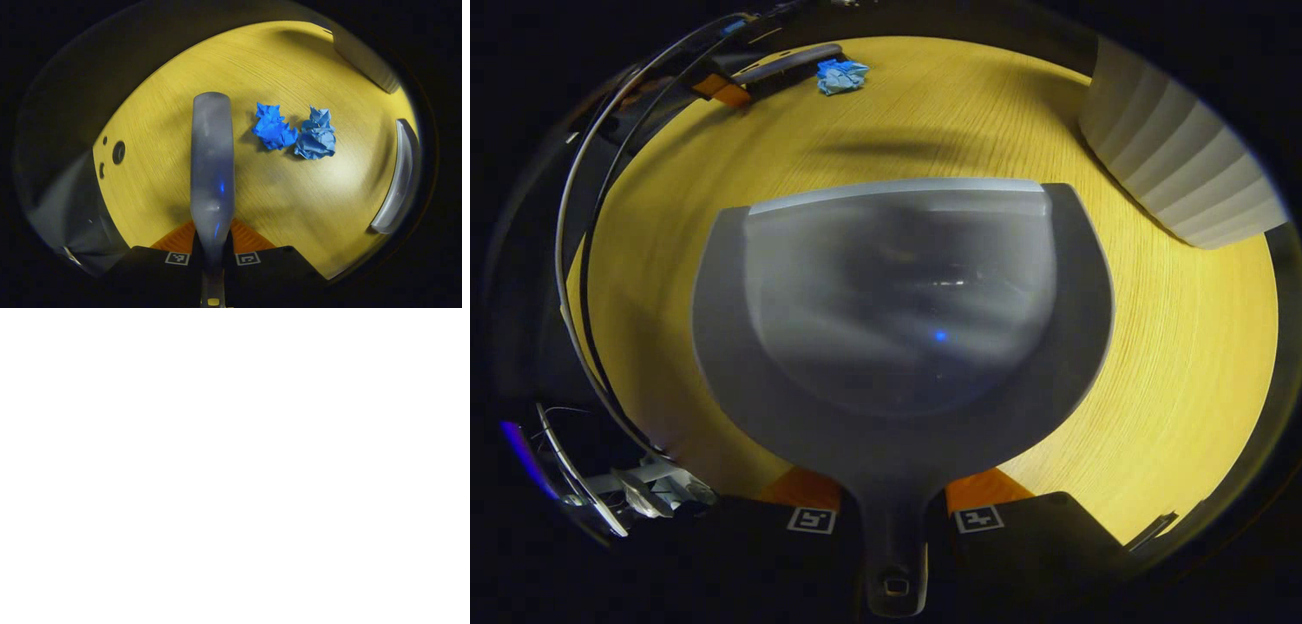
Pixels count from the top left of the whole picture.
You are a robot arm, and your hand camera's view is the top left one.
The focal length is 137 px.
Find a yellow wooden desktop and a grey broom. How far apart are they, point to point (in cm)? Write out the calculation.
Yellow wooden desktop: pixel (163, 128), depth: about 19.1 cm
Grey broom: pixel (211, 171), depth: about 9.7 cm
Difference across the image: about 9.5 cm
Depth difference = 19.1 - 9.7 = 9.4 cm
Distance = sqrt(difference across the image^2 + depth difference^2) = sqrt(9.5^2 + 9.4^2) = 13.4 cm
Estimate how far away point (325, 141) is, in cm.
8.4
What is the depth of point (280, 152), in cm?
12.7
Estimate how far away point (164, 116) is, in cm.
19.5
